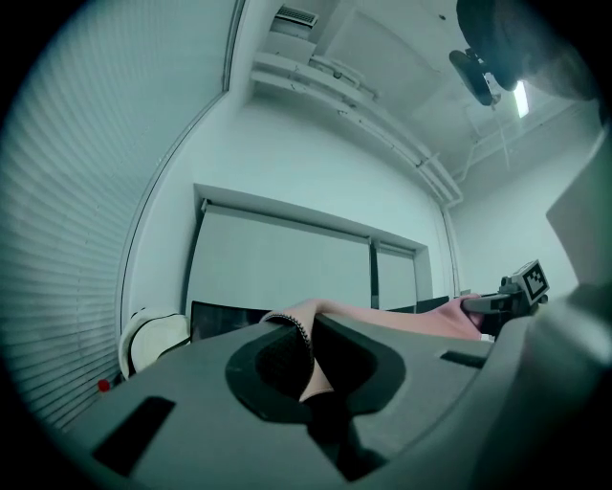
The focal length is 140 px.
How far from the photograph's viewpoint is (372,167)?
1.38m

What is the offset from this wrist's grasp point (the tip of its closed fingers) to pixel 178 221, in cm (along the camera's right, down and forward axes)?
(-64.8, -16.4, 46.2)

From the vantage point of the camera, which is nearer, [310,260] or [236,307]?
[236,307]

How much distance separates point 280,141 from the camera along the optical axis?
982 mm

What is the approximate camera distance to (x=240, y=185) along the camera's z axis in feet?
2.51

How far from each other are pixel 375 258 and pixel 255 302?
1085mm

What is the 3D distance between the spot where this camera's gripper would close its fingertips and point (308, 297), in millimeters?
844

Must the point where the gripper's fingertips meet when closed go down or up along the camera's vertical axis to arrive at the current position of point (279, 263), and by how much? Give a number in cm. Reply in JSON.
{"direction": "down", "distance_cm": 7.1}

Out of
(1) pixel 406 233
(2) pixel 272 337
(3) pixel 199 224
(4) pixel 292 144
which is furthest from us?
(1) pixel 406 233

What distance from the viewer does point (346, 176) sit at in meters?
1.15

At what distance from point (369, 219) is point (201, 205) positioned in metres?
1.23

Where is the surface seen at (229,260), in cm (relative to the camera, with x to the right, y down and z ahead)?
(-44.9, 9.9, 77.5)

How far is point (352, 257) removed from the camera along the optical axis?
111.8 cm

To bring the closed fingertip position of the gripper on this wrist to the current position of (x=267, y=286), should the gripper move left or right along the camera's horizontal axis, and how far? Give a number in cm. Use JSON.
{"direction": "left", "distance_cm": 24.7}

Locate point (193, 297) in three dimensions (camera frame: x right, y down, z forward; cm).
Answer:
(-62.6, 29.4, 64.8)

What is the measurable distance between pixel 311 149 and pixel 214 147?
73.5 centimetres

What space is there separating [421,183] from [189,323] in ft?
10.12

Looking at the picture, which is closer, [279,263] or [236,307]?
[236,307]

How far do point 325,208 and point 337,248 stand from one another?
1.055 ft

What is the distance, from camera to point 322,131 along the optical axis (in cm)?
122.8

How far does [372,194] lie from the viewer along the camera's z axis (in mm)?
1227

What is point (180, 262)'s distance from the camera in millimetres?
641

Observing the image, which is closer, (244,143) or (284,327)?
(284,327)

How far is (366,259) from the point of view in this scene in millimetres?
1174

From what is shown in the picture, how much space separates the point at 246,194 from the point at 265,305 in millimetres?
654

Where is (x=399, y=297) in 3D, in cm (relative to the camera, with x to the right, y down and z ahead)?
(95.2, 55.6, 130.6)

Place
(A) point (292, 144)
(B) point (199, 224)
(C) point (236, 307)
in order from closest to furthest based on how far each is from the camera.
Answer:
(C) point (236, 307), (B) point (199, 224), (A) point (292, 144)
